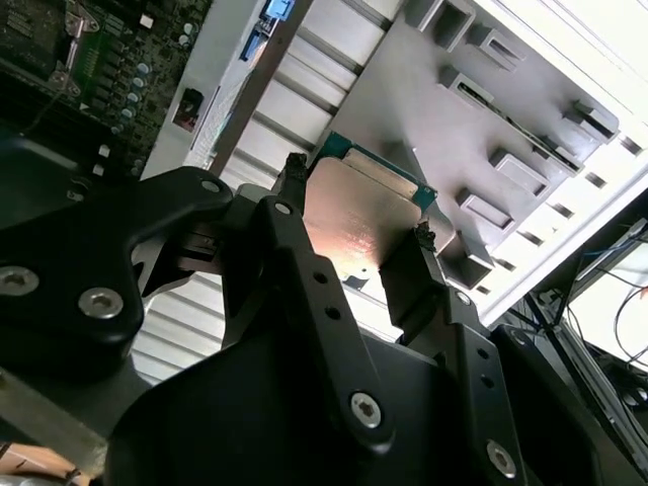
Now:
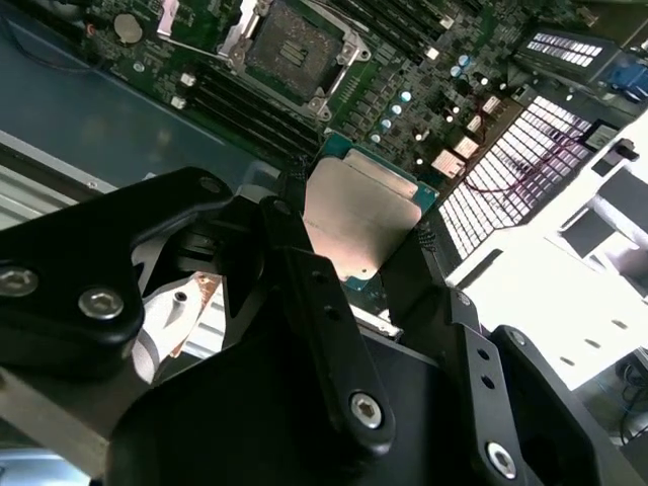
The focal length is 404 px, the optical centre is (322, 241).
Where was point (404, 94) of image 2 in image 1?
[140, 66]
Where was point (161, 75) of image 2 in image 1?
out of view
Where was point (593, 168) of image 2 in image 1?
[176, 122]
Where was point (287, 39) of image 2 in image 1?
[9, 9]
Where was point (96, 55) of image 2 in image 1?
out of view
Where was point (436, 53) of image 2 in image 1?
[151, 21]
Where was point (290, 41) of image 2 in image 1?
[13, 10]
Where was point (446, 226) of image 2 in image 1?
hidden
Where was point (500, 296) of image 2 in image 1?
hidden
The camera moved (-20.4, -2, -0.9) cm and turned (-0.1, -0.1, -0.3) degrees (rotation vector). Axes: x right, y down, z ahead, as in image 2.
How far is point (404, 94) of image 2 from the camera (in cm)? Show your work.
Match in image 1: (140, 66)
Lens distortion: small
With the camera's turn undone = (140, 66) rotated by (0.1, 0.1, 0.3) degrees = (142, 64)
Parallax in x = 142 − 404 = -262 px
Pixels from centre = 142 − 322 = -180 px
Depth = (focal length × move right − pixels from centre × move ahead) ÷ parallax = (404 × (-20.4) − (-180) × (-0.9)) ÷ (-262) = (-8241.6 − 162) ÷ (-262) = -8403.6 ÷ (-262) = 32.1 cm
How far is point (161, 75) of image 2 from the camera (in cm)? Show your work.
Match in image 1: out of view, so can't triangulate
Depth ≈ 31.8 cm
